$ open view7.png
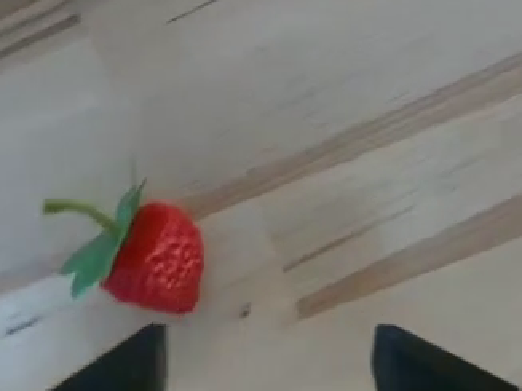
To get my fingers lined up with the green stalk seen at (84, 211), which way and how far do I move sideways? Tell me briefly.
Looks like 2.1 inches to the left.
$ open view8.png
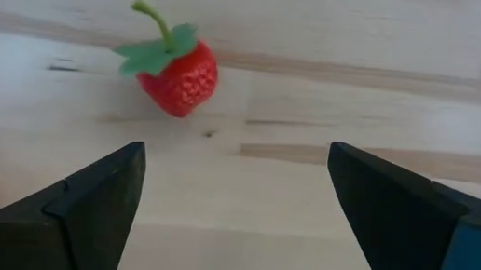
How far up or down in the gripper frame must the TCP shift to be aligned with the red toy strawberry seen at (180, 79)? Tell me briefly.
0.9 inches up in the wrist view.
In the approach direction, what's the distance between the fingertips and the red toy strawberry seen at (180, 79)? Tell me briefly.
Around 0.8 inches forward.
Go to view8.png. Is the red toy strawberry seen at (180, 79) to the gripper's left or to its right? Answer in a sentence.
It's left for the red toy strawberry seen at (180, 79).
